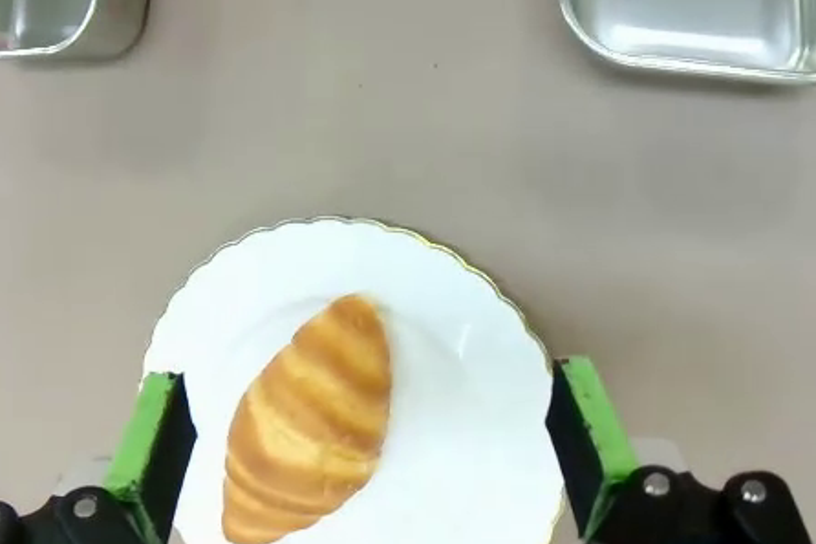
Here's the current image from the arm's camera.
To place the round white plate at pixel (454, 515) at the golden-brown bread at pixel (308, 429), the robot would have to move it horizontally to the left in the image.
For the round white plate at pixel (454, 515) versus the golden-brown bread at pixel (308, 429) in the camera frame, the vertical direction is down.
